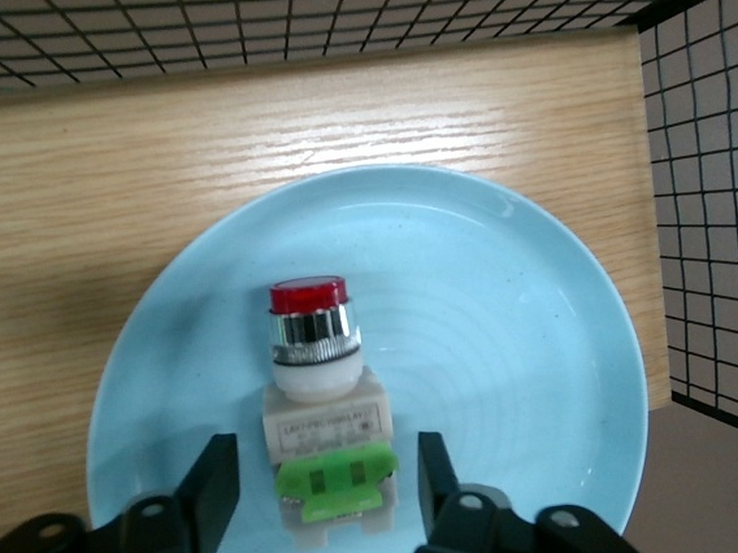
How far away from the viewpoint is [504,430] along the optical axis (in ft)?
0.625

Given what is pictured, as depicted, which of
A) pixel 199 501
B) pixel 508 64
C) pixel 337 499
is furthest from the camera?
pixel 508 64

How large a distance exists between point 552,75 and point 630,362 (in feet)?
0.356

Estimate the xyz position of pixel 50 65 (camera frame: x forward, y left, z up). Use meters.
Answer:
(0.146, 0.095, 0.063)

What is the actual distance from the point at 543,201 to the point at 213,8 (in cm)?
13.0

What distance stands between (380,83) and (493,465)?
0.477ft

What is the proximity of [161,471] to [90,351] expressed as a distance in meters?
0.046

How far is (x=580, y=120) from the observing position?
189 millimetres

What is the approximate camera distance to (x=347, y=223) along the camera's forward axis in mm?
168

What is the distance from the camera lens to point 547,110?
186 millimetres

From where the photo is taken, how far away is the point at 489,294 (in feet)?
0.599

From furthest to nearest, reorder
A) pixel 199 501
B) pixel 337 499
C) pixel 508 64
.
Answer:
1. pixel 508 64
2. pixel 337 499
3. pixel 199 501

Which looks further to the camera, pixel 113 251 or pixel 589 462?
pixel 589 462

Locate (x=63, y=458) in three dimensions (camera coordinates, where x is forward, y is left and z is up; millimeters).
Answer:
(162, 100, -59)

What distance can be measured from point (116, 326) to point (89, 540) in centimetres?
7.1

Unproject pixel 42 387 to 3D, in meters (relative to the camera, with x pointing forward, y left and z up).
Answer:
(0.159, 0.105, -0.036)

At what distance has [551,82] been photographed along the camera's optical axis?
185 mm

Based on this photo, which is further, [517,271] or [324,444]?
[517,271]

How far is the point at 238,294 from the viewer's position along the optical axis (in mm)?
166

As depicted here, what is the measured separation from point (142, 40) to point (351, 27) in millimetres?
64

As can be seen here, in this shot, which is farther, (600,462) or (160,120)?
(600,462)

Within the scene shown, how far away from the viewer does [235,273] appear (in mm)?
163

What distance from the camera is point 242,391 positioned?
6.75 inches
